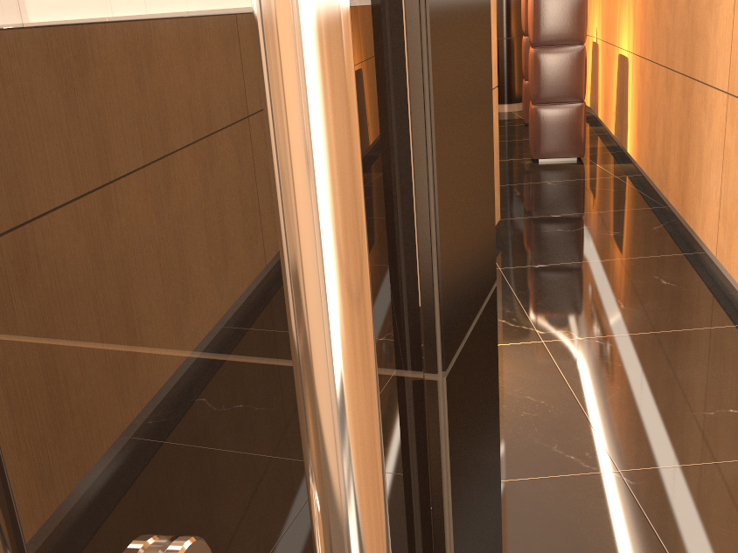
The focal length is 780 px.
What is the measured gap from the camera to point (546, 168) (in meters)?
6.72

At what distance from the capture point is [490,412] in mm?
1455

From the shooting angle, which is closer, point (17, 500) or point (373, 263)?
point (17, 500)

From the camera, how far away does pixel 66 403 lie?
21 centimetres

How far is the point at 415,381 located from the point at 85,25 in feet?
2.71

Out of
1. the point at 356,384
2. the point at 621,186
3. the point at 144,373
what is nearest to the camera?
the point at 356,384

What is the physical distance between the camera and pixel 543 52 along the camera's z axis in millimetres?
6610

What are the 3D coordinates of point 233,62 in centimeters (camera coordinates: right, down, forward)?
(-6, -9, 34)

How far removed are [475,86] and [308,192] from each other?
107 cm

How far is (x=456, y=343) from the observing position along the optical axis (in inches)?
46.2

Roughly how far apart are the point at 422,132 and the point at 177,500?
78 centimetres

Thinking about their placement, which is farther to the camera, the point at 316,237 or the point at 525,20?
the point at 525,20

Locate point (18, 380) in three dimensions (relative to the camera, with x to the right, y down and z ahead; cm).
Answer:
(-8, 2, 19)

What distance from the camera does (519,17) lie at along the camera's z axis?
9775 mm

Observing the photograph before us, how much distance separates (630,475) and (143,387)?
7.91ft

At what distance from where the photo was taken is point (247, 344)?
35cm

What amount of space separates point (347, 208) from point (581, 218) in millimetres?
5164

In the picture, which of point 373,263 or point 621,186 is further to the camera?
point 621,186

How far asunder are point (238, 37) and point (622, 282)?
12.8ft

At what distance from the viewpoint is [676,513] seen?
7.31 ft

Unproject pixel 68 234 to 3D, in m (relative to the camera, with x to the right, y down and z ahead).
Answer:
(-0.08, -0.01, 0.21)

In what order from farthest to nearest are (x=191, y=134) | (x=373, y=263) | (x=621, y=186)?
(x=621, y=186) → (x=373, y=263) → (x=191, y=134)

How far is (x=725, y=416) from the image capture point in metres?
2.70
